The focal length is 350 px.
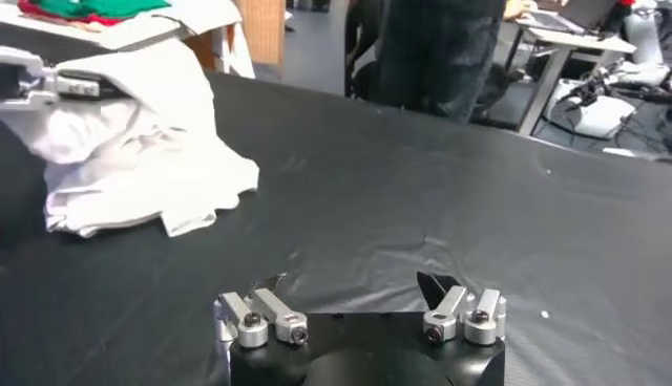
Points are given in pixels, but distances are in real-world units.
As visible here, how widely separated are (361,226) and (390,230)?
1.28 inches

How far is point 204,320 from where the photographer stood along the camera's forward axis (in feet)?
0.953

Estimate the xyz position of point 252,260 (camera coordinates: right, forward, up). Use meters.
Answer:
(-0.085, 0.344, -0.061)

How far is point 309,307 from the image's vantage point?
0.310 m

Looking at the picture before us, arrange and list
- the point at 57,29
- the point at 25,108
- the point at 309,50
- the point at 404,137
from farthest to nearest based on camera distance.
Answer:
the point at 309,50, the point at 57,29, the point at 404,137, the point at 25,108

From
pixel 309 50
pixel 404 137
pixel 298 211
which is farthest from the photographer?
pixel 309 50

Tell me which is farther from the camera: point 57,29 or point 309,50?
point 309,50

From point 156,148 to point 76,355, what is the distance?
7.81 inches

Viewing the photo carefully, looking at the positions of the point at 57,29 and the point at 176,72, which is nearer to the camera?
the point at 176,72

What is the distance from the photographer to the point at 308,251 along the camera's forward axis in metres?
0.360

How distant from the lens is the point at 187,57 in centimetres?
35.4

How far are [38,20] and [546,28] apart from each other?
164.1 centimetres

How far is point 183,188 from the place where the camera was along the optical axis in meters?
0.372

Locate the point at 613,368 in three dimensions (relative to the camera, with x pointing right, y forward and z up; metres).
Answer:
(0.235, 0.293, -0.145)

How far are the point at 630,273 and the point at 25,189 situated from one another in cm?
68.3

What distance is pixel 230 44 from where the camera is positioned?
4.286 feet

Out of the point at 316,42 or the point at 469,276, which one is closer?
the point at 469,276

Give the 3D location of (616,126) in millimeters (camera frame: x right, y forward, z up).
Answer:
(1980, 2438, 515)

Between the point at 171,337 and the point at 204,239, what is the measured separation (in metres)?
0.106

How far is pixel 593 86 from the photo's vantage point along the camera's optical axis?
1725 millimetres

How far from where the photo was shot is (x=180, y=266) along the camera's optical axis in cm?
32.9

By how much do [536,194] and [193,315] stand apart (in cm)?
44.6

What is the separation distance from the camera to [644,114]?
256.5 cm
